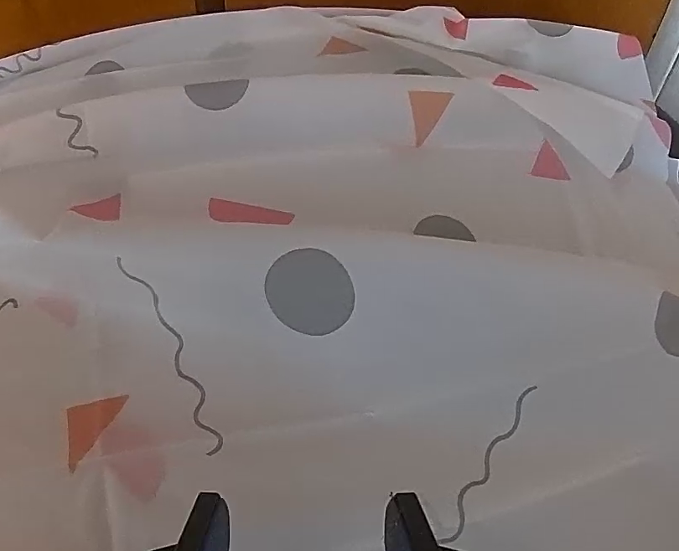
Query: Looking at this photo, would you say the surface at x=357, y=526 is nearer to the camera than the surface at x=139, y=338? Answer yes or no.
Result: Yes.
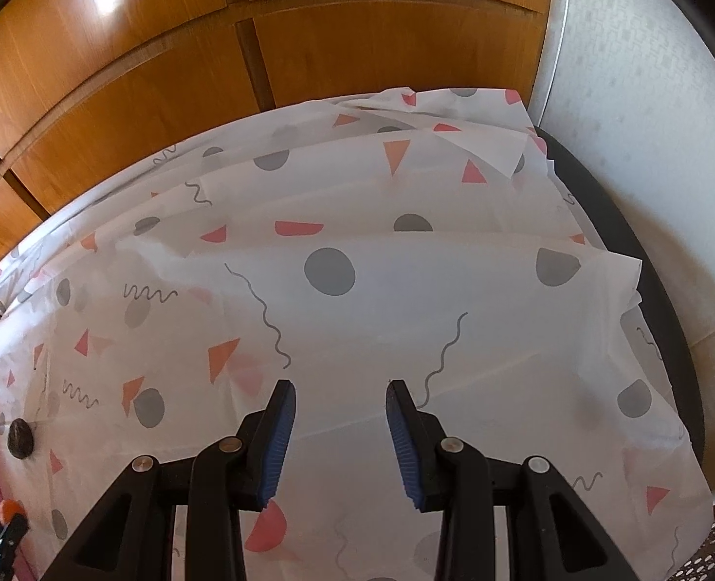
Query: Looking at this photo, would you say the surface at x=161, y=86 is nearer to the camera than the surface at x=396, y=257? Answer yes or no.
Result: No.
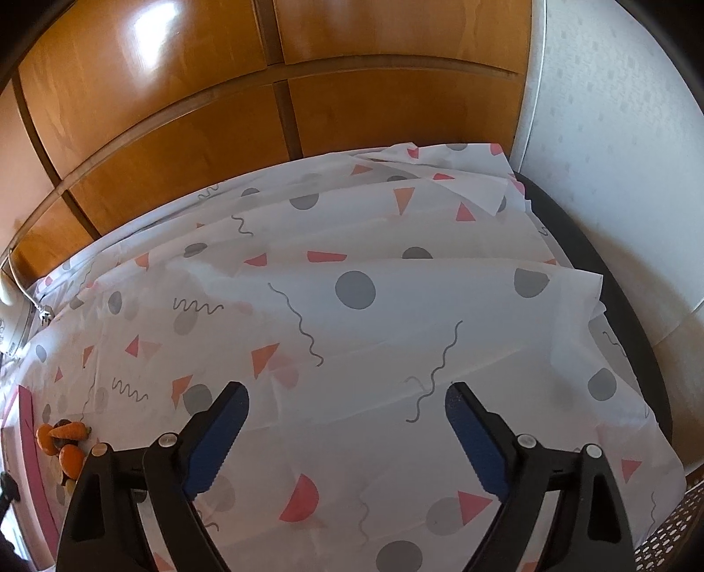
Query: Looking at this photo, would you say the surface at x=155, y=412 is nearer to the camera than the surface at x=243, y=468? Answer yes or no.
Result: No.
